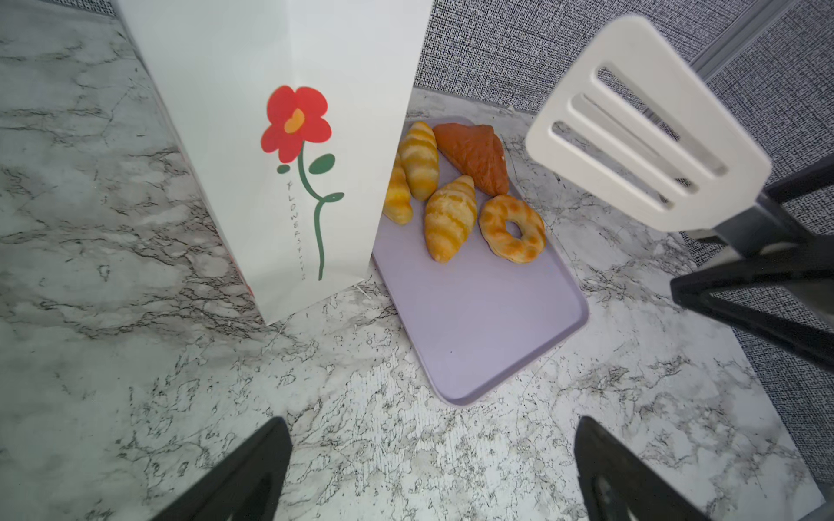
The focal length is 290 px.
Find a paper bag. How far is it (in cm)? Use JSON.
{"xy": [289, 135], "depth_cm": 14.1}
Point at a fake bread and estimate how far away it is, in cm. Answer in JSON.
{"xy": [450, 218], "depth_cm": 36.9}
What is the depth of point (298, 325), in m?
0.30
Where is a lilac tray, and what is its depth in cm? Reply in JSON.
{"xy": [496, 324], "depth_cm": 37.2}
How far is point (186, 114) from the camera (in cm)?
10.4
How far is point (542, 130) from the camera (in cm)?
12.2
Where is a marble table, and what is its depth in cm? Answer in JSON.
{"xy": [135, 383], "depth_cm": 24.0}
